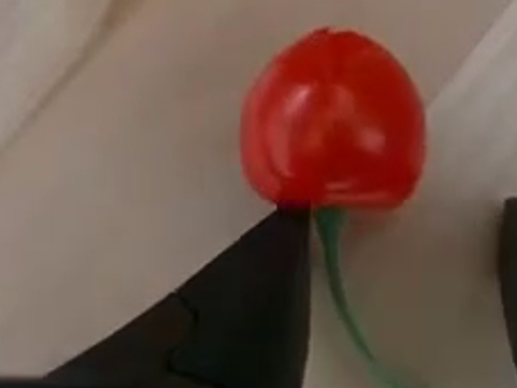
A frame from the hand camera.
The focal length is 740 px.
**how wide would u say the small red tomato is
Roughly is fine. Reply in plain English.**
About 2 cm.

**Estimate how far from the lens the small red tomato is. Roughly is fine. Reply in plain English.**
Depth: 9 cm.

